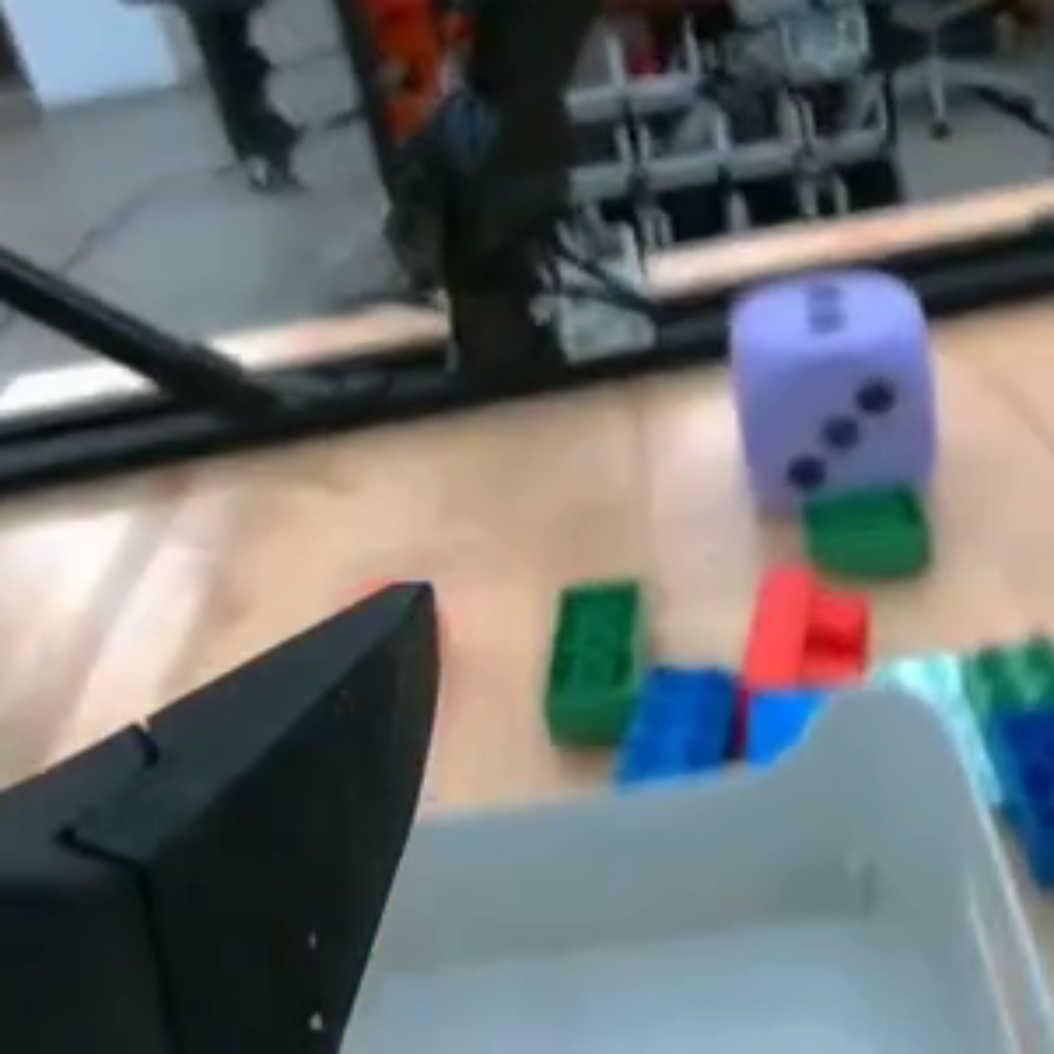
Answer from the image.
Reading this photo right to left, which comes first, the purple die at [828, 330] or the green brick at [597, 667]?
the purple die
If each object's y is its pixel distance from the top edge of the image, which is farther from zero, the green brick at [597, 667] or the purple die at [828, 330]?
the green brick
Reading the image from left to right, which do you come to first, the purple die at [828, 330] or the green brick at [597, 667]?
the green brick
